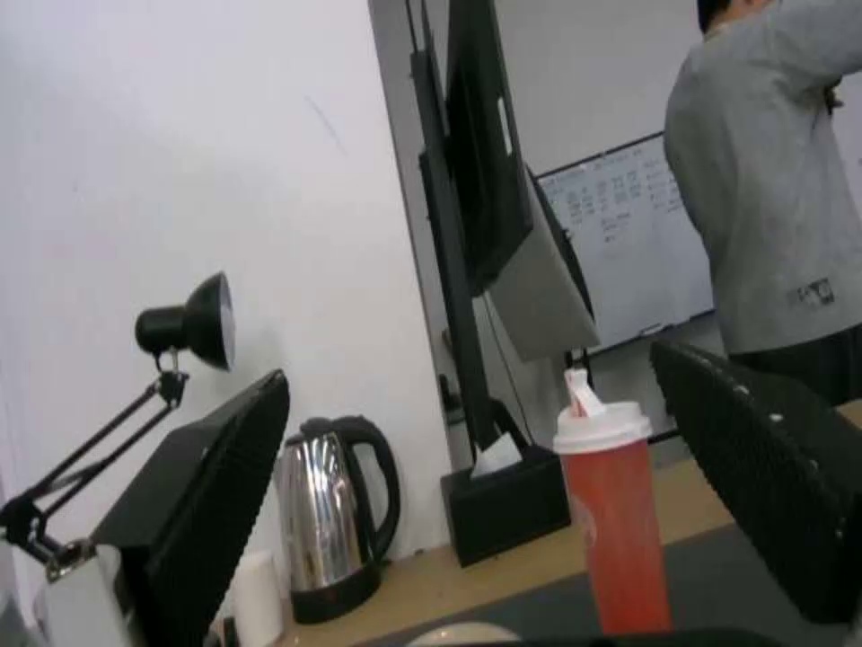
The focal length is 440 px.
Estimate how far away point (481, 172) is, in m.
0.931
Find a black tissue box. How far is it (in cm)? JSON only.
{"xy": [498, 510], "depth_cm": 73.3}
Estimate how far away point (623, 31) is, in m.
2.978
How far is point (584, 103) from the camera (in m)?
2.958
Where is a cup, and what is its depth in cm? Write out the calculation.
Pixel: (259, 616)
Opposite edges: (234, 601), (280, 597)
Apparent size = √((280 - 234)² + (601 - 597)²) = 46 px
Actual size ≈ 6.6 cm
Distance from the camera = focal length · actual size / apparent size = 440 · 6.6 / 46 = 63.1 cm
